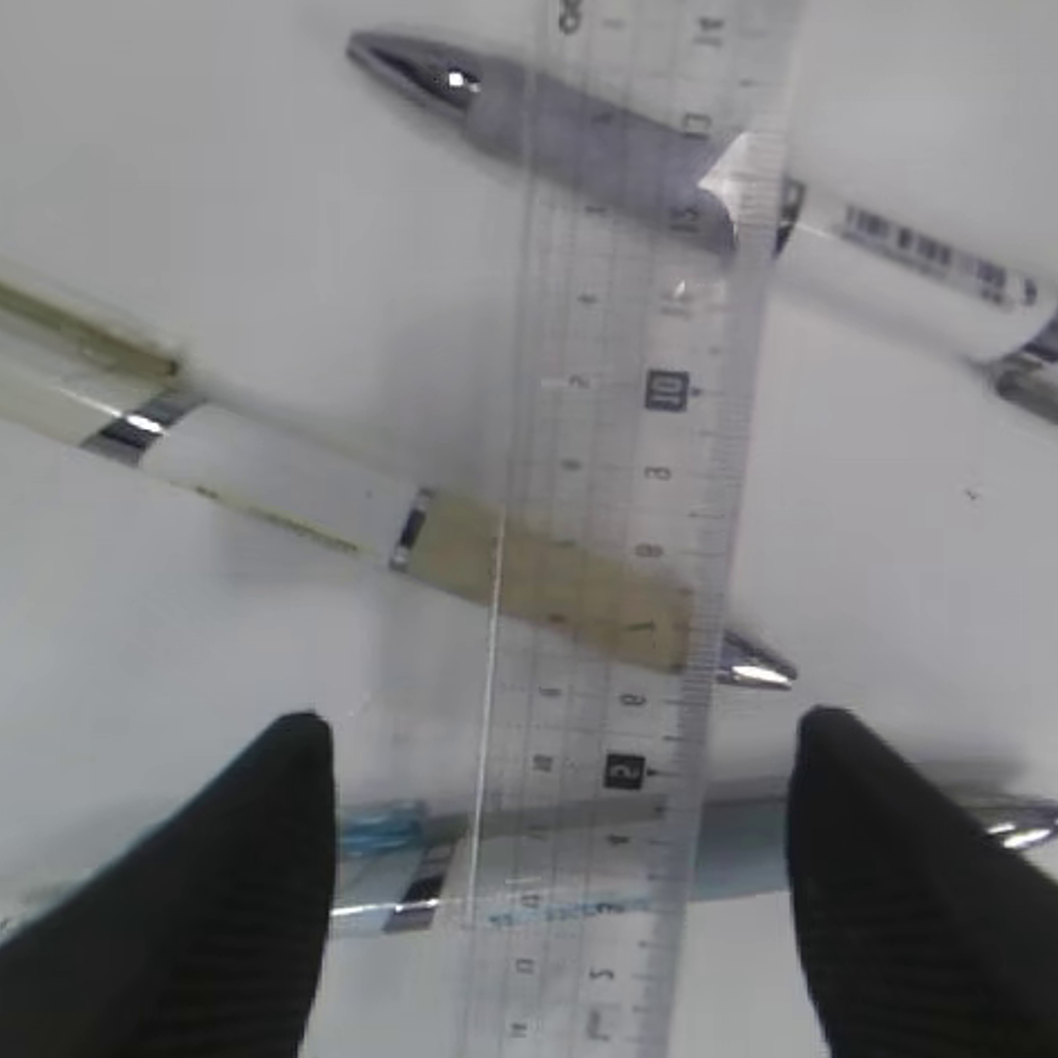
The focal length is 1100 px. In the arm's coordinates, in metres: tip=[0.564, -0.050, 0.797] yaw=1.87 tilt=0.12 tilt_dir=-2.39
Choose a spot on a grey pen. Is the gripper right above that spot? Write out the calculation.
Grey pen: pixel (598, 146)
Going straight down, the gripper lands at: (569, 703)
Offset right in the picture ≈ 0.002 m
Offset up in the picture ≈ 0.068 m
Picture right, in the arm's axes = (cos(yaw), sin(yaw)) = (cos(1.87), sin(1.87)) = (-0.295, 0.956)
Picture up, in the arm's axes = (-sin(yaw), cos(yaw)) = (-0.956, -0.295)
Move = offset right × picture right + offset up × picture up = 0.002 × (-0.295, 0.956) + 0.068 × (-0.956, -0.295) = (-0.066, -0.018) m
Goal = tip + move = (0.564, -0.050) + (-0.066, -0.018) = (0.498, -0.068) m
Length of the move = √((-0.066)² + (-0.018)²) = 0.068 m
Lined up (within 0.02 m)? 0.068 ≥ 0.02, so no
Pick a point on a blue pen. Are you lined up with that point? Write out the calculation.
Blue pen: pixel (564, 860)
Going straight down, the gripper lands at: (569, 703)
Offset right in the picture ≈ 0.000 m
Offset up in the picture ≈ -0.021 m
Picture right, in the arm's axes = (cos(yaw), sin(yaw)) = (cos(1.87), sin(1.87)) = (-0.295, 0.956)
Picture up, in the arm's axes = (-sin(yaw), cos(yaw)) = (-0.956, -0.295)
Move = offset right × picture right + offset up × picture up = 0.000 × (-0.295, 0.956) + (-0.021) × (-0.956, -0.295) = (0.020, 0.006) m
Goal = tip + move = (0.564, -0.050) + (0.020, 0.006) = (0.584, -0.044) m
Length of the move = √(0.020² + 0.006²) = 0.021 m
Lined up (within 0.02 m)? 0.021 ≥ 0.02, so no
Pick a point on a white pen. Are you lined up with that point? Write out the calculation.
White pen: pixel (307, 495)
Going straight down, the gripper lands at: (569, 703)
Offset right in the picture ≈ -0.032 m
Offset up in the picture ≈ 0.029 m
Picture right, in the arm's axes = (cos(yaw), sin(yaw)) = (cos(1.87), sin(1.87)) = (-0.295, 0.956)
Picture up, in the arm's axes = (-sin(yaw), cos(yaw)) = (-0.956, -0.295)
Move = offset right × picture right + offset up × picture up = -0.032 × (-0.295, 0.956) + 0.029 × (-0.956, -0.295) = (-0.018, -0.039) m
Goal = tip + move = (0.564, -0.050) + (-0.018, -0.039) = (0.546, -0.089) m
Length of the move = √((-0.018)² + (-0.039)²) = 0.043 m
Lined up (within 0.02 m)? 0.043 ≥ 0.02, so no
